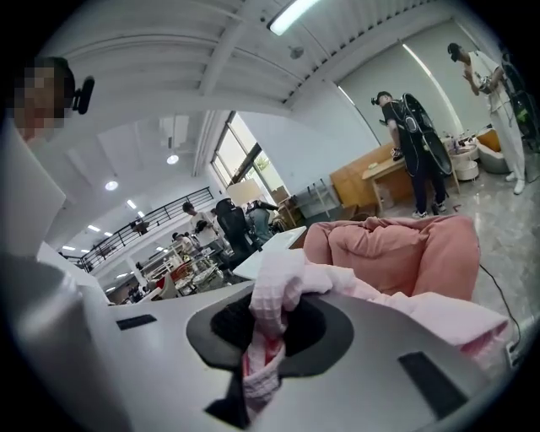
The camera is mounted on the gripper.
Which is nearer to the camera, would you say: the surface at (215, 166) or the surface at (228, 206)? That would be the surface at (228, 206).
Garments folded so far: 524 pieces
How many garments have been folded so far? So far, 524 pieces have been folded.
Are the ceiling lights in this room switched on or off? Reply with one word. On
Check: the surface at (296, 197) nearer than 1.3 m to camera? No
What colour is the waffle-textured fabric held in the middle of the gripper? The fabric in the gripper is light pink.
How far is the surface at (302, 148) from where the picture was taken? Maybe 2.64 m.
which one closer to camera, the surface at (233, 110) or the cloth at (278, 290)? It's the cloth at (278, 290).
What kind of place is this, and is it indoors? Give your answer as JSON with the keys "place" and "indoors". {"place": "large open workspace", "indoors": true}
